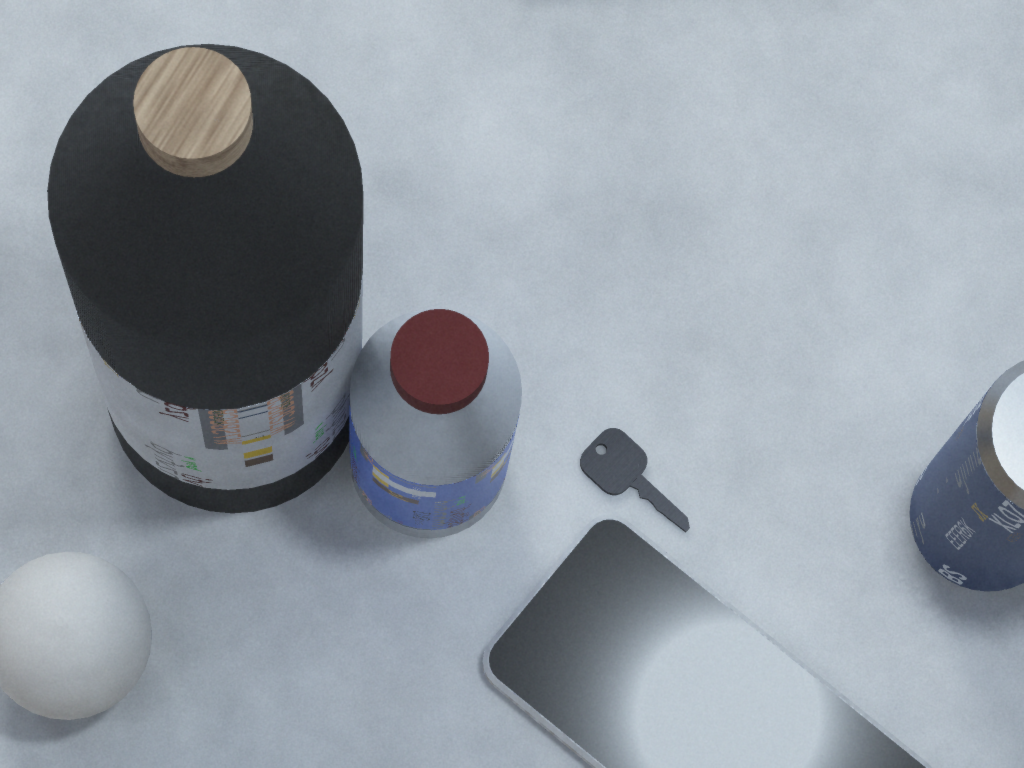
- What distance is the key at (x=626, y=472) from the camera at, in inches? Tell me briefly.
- The key at (x=626, y=472) sits 44.6 inches from the camera.
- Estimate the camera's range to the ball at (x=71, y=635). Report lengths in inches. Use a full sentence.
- The distance from the camera to the ball at (x=71, y=635) is 41.6 inches.
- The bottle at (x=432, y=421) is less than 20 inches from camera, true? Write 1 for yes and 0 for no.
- 0
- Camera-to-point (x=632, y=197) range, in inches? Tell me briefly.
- The distance between the lens and point (x=632, y=197) is 45.7 inches.
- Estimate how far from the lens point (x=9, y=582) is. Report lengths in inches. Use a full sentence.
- From where the picture was taken, point (x=9, y=582) is about 42.3 inches away.
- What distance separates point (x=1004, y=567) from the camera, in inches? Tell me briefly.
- The depth of point (x=1004, y=567) is 42.7 inches.
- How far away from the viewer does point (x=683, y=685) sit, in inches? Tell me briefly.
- In camera coordinates, point (x=683, y=685) has a depth of 43.7 inches.
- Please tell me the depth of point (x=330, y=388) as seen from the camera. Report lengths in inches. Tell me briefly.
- Point (x=330, y=388) is at a depth of 40.1 inches.
